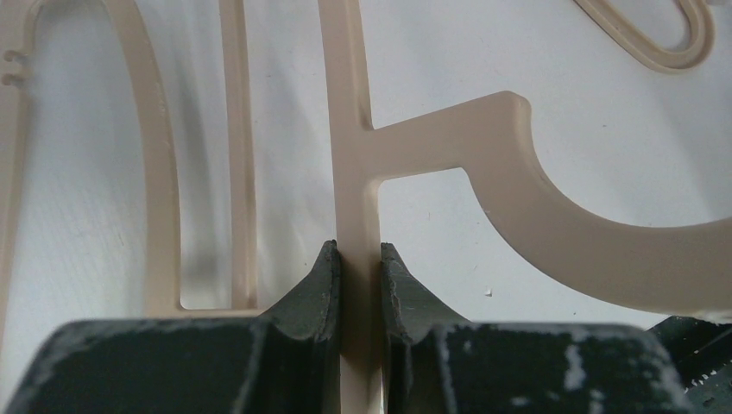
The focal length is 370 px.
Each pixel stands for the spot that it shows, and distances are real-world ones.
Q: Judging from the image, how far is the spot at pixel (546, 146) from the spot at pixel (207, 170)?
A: Straight line: 231 mm.
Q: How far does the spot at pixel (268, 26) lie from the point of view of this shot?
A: Depth: 250 mm.
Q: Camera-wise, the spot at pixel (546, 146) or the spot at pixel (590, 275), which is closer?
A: Looks like the spot at pixel (590, 275).
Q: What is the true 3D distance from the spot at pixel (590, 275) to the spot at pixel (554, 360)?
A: roughly 60 mm
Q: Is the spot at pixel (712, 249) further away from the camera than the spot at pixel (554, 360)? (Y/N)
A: Y
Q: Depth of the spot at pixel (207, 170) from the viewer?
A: 229 mm, roughly.
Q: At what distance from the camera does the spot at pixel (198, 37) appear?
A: Roughly 242 mm from the viewpoint.
